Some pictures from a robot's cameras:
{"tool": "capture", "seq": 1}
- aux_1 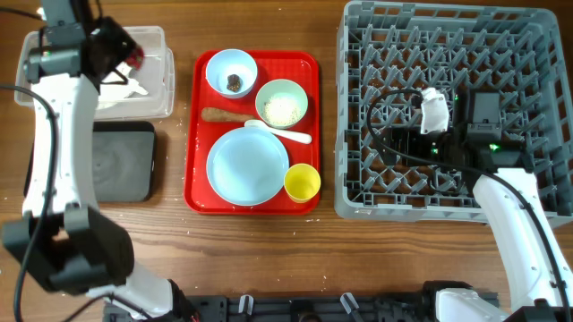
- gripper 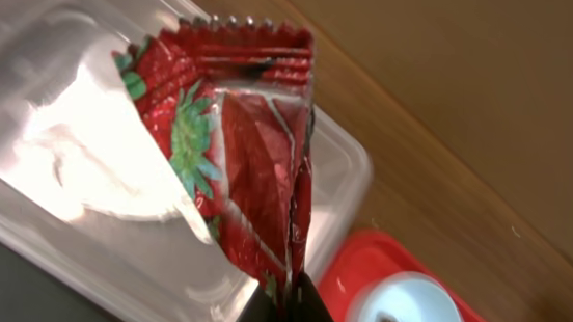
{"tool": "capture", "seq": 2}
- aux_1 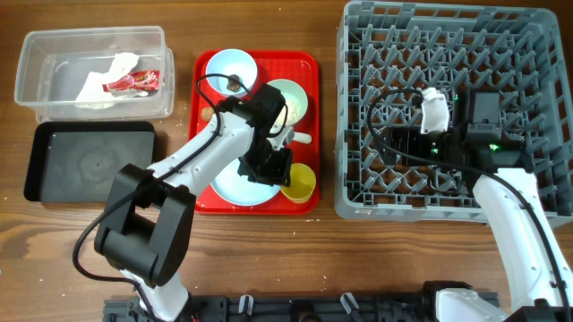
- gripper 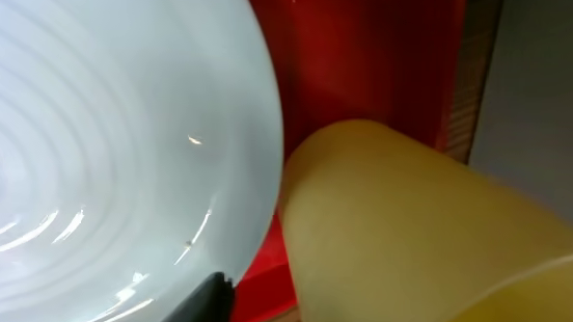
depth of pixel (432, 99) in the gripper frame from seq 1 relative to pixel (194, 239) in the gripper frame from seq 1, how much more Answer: 8.8 centimetres
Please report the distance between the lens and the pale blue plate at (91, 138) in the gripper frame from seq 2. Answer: 9.6 centimetres
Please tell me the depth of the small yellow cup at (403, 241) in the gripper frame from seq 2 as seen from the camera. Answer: 6.9 centimetres
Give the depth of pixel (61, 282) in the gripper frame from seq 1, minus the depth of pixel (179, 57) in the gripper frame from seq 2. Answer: 17.6 centimetres
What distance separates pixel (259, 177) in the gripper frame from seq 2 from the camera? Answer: 10.4 centimetres
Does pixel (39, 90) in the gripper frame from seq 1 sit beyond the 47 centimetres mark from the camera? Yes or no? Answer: no
